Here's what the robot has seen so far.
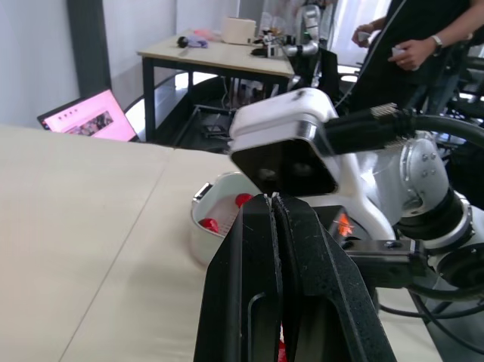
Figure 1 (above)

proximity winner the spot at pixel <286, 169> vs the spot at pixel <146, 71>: The spot at pixel <286, 169>
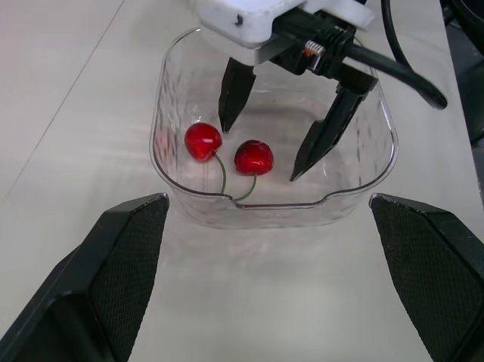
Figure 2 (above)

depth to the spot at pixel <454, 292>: 0.063 m
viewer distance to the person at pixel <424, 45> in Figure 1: 0.962 m
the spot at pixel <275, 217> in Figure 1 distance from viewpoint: 0.080 m
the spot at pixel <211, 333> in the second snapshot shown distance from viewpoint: 0.193 m
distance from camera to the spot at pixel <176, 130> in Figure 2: 0.263 m
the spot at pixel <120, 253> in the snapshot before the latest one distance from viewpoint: 0.391 m
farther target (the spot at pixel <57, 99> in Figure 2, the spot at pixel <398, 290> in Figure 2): The spot at pixel <57, 99> in Figure 2
